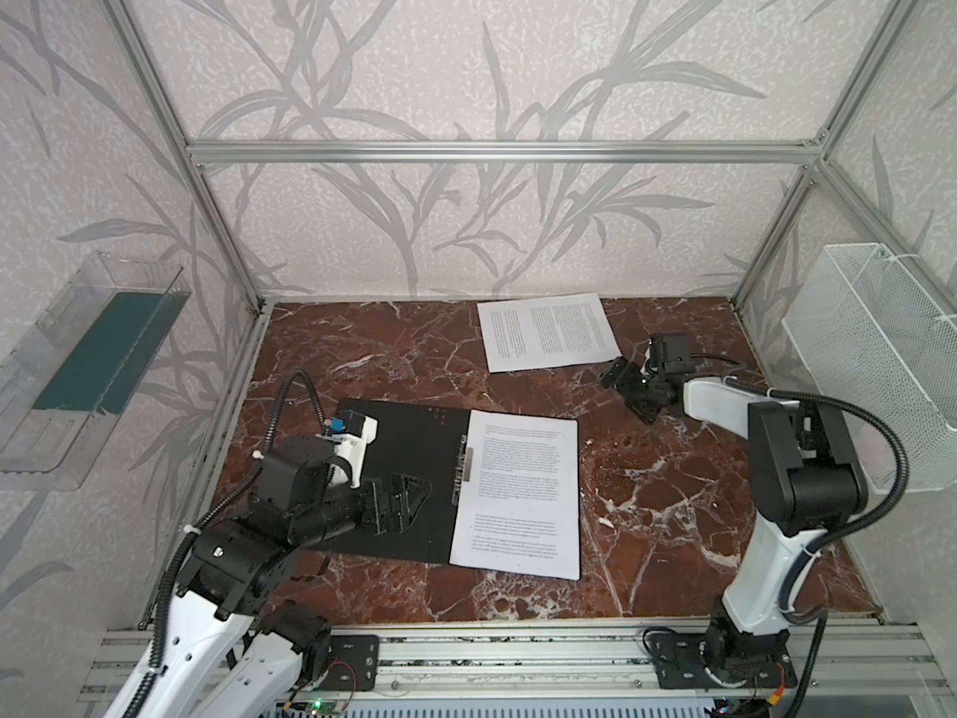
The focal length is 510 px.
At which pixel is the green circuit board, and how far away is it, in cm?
(319, 712), 71.5 cm
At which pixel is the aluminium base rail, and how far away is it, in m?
(598, 661), 0.768 m
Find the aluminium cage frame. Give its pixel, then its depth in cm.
(345, 640), 77.0 cm
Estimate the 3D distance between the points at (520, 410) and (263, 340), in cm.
60.7
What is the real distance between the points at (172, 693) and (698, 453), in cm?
88.4
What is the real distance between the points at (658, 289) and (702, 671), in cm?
82.4
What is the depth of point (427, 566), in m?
0.85
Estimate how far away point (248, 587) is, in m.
0.46
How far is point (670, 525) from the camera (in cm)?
89.4
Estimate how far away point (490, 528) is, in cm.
88.1
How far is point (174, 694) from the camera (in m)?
0.42
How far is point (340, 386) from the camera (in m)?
1.08
